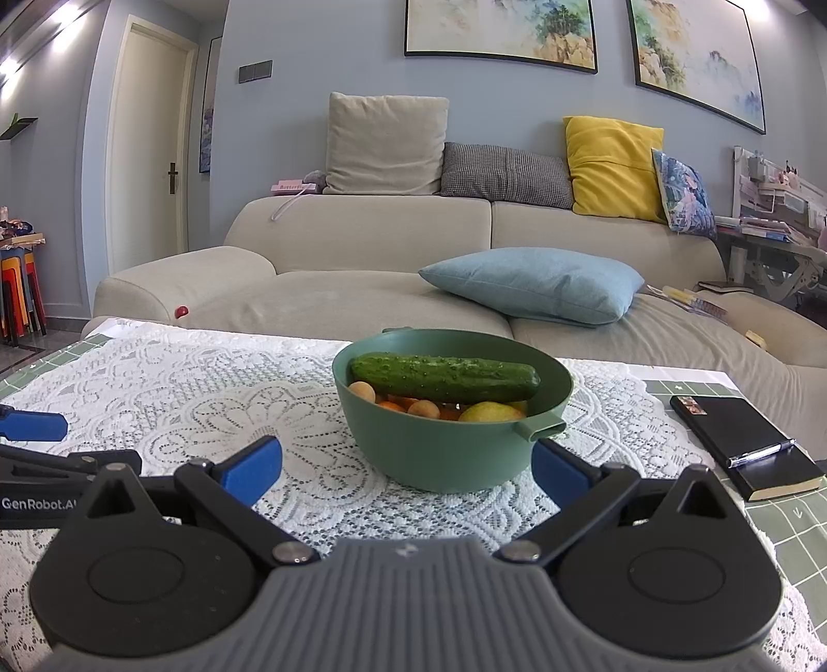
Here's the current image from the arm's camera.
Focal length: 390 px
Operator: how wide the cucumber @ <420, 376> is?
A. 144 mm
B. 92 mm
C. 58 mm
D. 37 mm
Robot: D
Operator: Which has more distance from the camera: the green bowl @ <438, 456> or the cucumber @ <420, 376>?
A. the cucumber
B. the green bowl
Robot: A
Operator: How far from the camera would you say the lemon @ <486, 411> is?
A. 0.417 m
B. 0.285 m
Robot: B
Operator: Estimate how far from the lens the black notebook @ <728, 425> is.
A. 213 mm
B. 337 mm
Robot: B
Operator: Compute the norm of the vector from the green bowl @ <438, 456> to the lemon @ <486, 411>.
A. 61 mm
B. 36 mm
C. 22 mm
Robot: A
